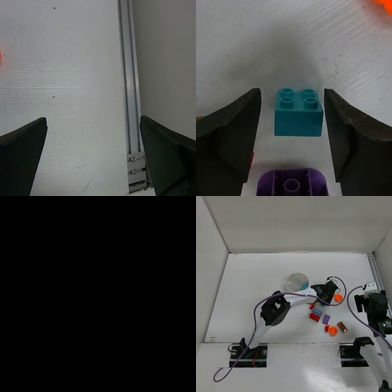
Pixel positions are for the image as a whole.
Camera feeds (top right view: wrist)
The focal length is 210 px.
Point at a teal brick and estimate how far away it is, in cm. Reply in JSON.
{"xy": [297, 113], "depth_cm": 13.4}
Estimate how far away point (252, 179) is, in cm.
18.6
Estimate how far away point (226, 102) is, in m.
0.163
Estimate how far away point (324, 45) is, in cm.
15.4
